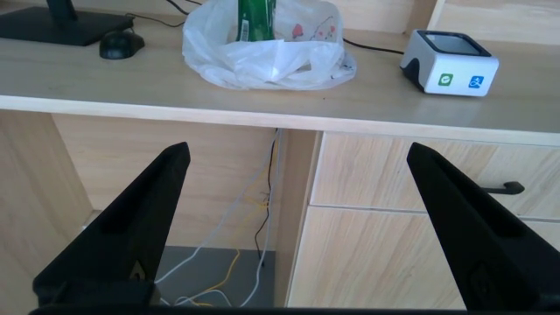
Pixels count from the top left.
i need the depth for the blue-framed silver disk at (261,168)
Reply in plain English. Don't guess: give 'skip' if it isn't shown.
skip
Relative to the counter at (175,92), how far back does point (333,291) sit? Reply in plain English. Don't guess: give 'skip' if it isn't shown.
206mm, approximately.
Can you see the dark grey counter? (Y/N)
N.
